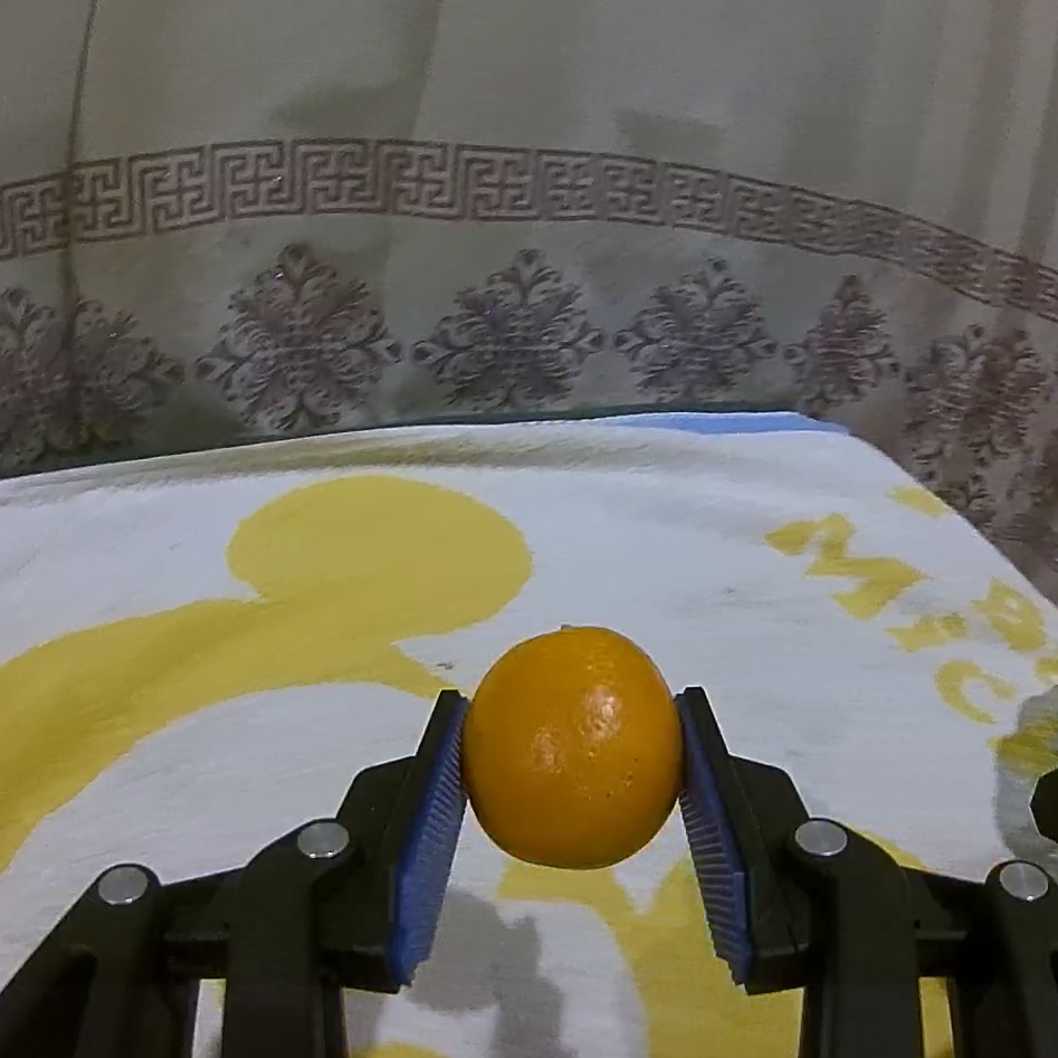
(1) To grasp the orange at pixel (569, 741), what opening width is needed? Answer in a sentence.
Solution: Width-wise, the orange at pixel (569, 741) comes in at 35 mm.
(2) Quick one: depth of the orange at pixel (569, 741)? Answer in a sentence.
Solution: The orange at pixel (569, 741) has a depth from the camera of 100 mm.
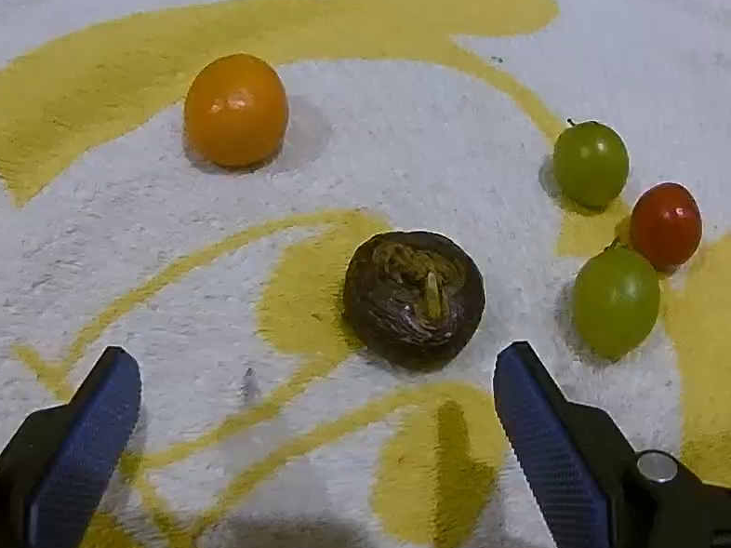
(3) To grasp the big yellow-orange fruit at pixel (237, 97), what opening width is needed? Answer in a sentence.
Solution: Width-wise, the big yellow-orange fruit at pixel (237, 97) comes in at 36 mm.
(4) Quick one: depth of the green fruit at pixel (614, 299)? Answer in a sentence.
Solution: The green fruit at pixel (614, 299) has a depth from the camera of 143 mm.
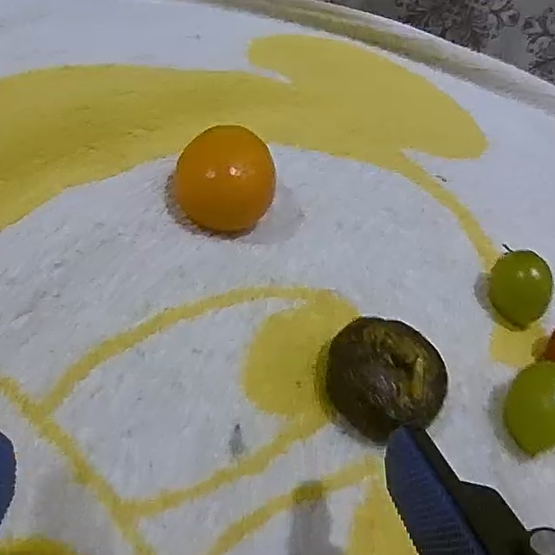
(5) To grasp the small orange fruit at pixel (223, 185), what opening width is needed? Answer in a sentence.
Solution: Width-wise, the small orange fruit at pixel (223, 185) comes in at 37 mm.
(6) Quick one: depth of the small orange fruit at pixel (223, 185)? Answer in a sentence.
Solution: The small orange fruit at pixel (223, 185) has a depth from the camera of 191 mm.
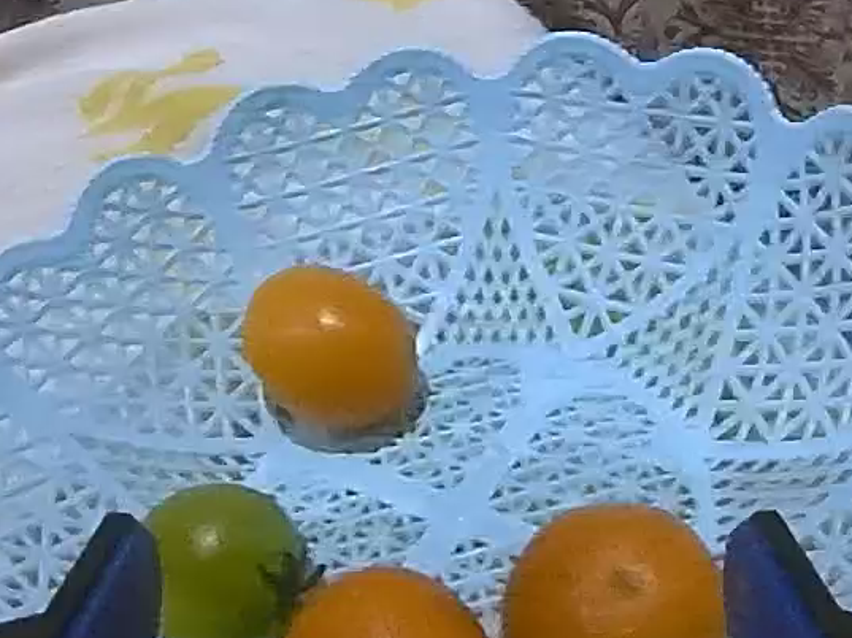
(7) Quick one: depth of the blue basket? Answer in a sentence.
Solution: The blue basket has a depth from the camera of 224 mm.
